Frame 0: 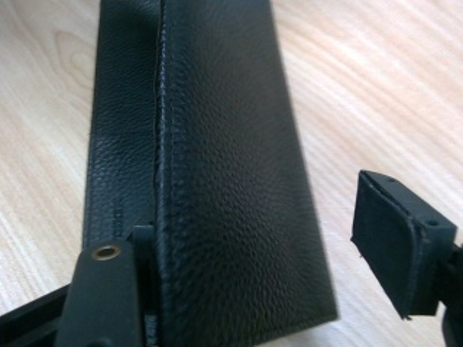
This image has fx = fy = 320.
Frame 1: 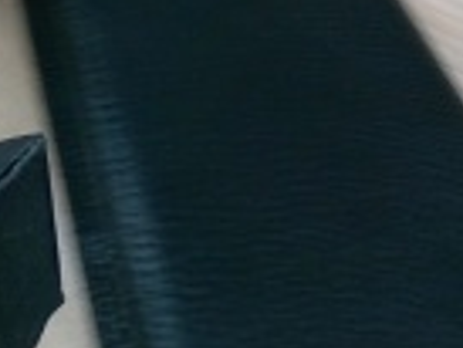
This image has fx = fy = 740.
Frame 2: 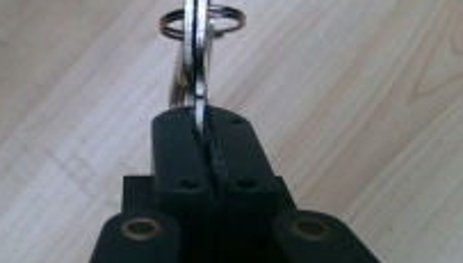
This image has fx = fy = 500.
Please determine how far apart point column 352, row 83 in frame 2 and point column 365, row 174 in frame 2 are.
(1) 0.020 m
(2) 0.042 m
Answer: 2
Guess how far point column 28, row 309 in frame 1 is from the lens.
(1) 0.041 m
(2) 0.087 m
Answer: 2
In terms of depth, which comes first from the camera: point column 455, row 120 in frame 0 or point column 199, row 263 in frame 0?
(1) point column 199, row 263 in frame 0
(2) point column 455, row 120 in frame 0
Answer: 1
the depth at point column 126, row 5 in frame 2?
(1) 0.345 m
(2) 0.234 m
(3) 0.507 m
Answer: 2
